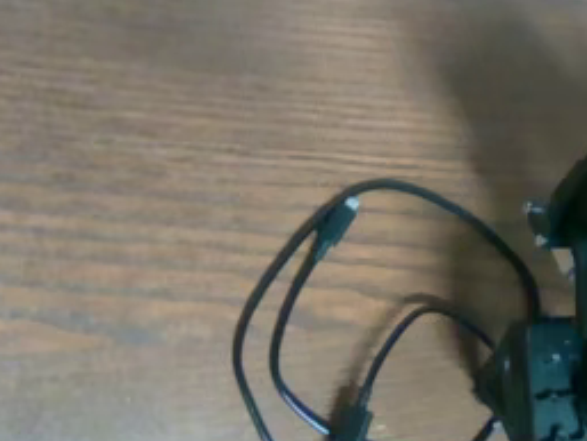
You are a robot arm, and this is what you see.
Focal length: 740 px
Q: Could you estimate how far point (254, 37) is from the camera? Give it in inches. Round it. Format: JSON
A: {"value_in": 16}
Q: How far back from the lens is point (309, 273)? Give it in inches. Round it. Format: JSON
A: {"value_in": 15}
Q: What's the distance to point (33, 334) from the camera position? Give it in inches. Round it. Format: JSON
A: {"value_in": 13}
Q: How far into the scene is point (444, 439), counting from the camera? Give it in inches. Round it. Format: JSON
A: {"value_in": 15}
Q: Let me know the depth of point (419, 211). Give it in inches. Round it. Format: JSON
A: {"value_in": 16}
